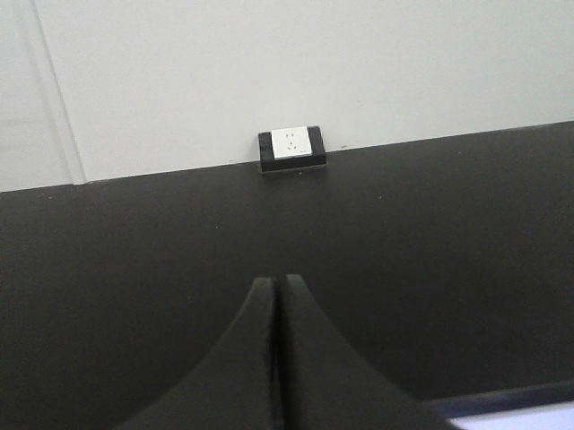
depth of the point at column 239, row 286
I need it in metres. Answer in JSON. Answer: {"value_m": 0.565}
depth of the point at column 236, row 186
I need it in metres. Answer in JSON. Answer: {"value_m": 0.898}
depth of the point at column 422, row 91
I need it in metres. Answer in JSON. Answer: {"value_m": 1.009}
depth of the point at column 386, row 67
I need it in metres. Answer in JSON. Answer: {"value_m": 0.983}
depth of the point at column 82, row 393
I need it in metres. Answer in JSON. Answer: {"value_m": 0.428}
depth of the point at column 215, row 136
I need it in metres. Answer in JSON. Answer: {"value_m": 1.023}
